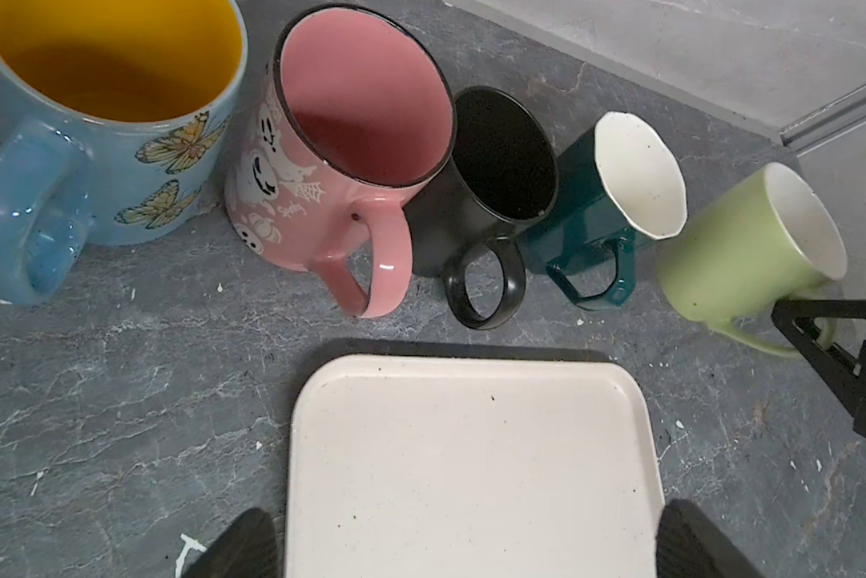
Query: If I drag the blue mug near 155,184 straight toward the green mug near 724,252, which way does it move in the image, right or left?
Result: right
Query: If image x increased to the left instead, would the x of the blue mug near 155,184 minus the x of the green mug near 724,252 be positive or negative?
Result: positive
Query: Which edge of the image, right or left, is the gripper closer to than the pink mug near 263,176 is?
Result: right
